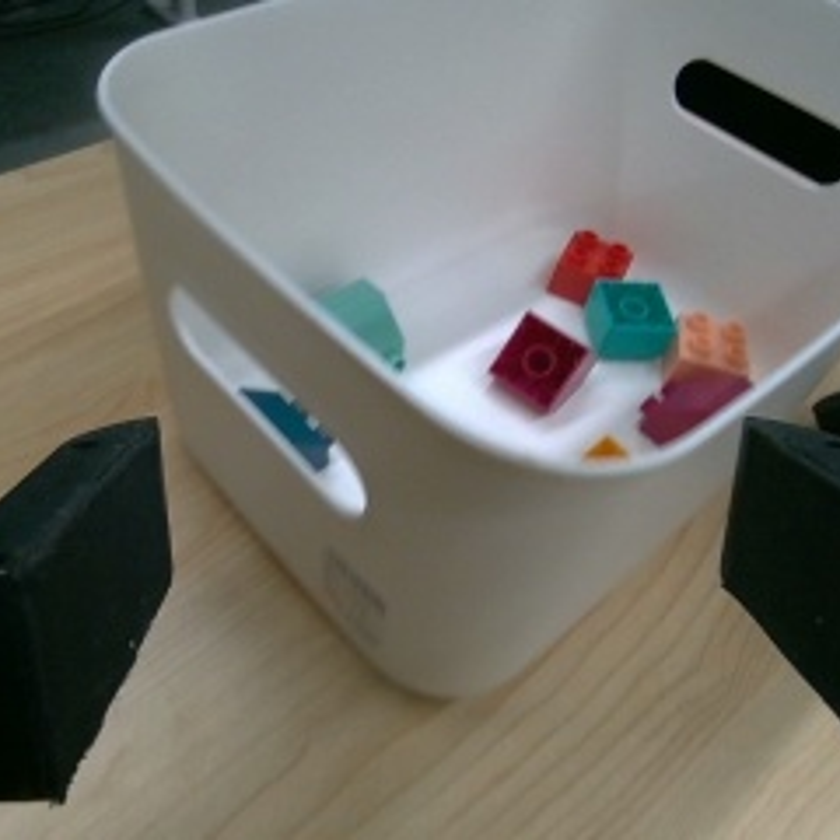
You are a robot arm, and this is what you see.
Is the small teal four-stud plastic brick at pixel (631,323) narrow enough for a parallel gripper with a 2cm stroke? (Y/N)
N
For the white bin at pixel (390,141) to end up at the small teal four-stud plastic brick at pixel (631,323), does it shift right or left?
Right
Is the small teal four-stud plastic brick at pixel (631,323) down or up from the white bin at pixel (390,141) as it appears in the image?
Down
